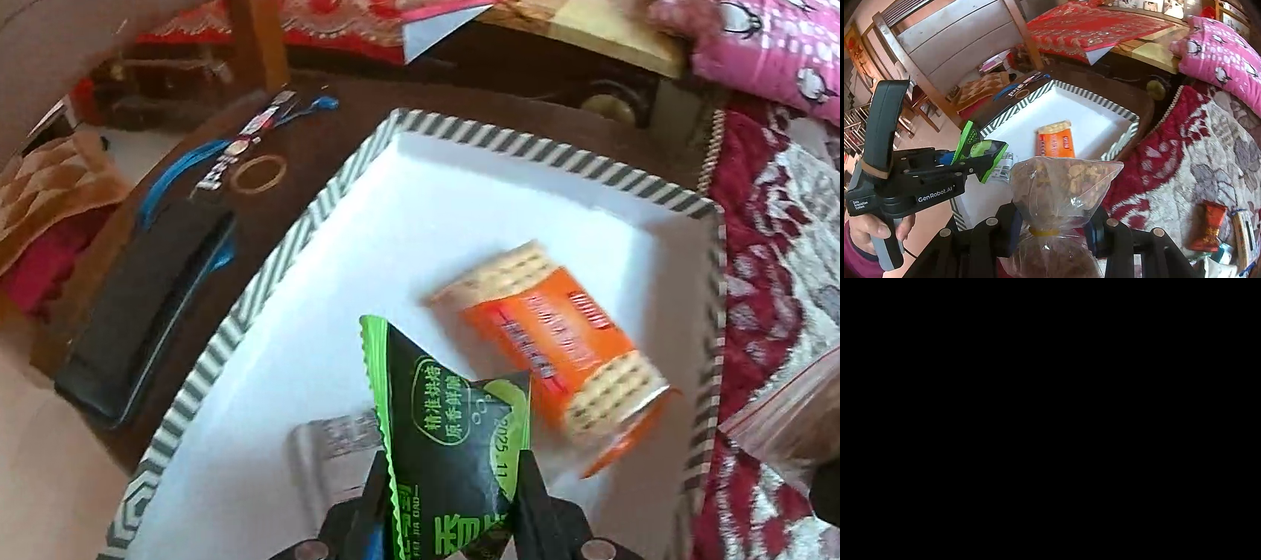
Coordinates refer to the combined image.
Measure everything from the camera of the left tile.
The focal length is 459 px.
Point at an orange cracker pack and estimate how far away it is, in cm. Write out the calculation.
Pixel: (562, 358)
Edges: (478, 263), (638, 442)
Size in pixels = √((638 − 478)² + (442 − 263)²) = 240 px
Physical size ≈ 11.9 cm
Distance = focal length × physical size ÷ size in pixels = 459 × 11.9 ÷ 240 = 22.8 cm
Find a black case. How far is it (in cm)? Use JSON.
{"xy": [153, 313], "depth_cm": 23.1}
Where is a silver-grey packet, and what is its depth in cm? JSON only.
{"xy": [332, 461], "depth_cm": 20.1}
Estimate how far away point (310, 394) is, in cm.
21.8
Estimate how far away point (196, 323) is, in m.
0.239
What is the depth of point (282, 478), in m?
0.197
